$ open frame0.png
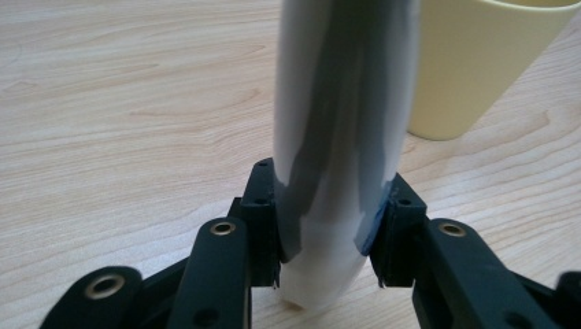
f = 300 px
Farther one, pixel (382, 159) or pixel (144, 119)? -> pixel (144, 119)
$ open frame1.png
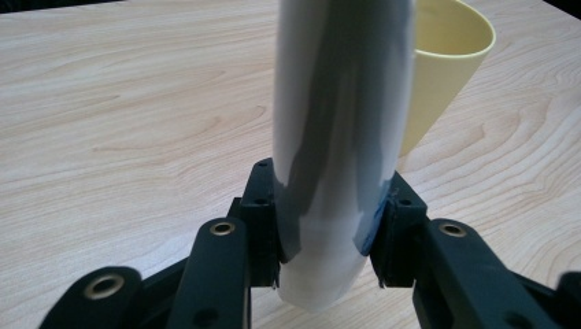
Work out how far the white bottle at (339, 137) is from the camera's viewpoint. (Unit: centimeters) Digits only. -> 5.8
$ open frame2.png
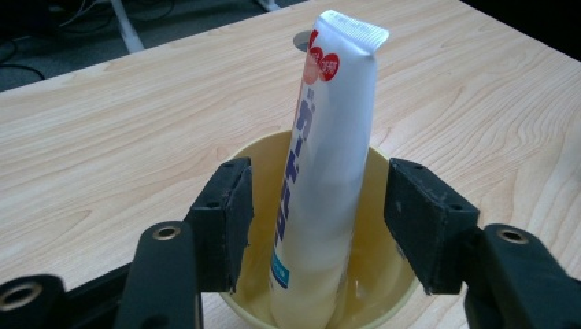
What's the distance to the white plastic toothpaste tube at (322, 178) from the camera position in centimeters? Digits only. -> 10.1
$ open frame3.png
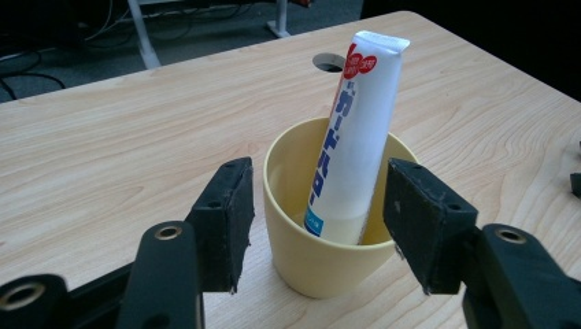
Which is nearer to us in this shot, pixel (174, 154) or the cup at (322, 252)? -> cup at (322, 252)
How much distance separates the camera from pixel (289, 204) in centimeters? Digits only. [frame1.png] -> 7.3
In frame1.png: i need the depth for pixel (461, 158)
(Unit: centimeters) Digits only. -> 25.3
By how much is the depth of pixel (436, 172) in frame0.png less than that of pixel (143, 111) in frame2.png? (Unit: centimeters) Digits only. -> 7.0
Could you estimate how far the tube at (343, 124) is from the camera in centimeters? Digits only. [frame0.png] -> 5.6
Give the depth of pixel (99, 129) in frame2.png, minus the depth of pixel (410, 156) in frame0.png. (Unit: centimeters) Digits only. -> 4.9
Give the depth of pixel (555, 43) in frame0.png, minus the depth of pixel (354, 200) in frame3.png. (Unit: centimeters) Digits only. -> 16.4
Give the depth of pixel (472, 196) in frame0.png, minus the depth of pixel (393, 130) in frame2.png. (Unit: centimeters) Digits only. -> -8.0
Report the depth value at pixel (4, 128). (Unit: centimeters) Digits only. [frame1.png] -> 23.1
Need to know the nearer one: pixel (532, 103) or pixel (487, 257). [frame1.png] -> pixel (487, 257)
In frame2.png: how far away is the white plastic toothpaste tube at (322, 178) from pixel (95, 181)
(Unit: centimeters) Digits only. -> 20.8
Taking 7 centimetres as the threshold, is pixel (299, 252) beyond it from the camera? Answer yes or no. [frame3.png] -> yes
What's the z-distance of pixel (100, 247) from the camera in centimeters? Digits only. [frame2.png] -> 20.1
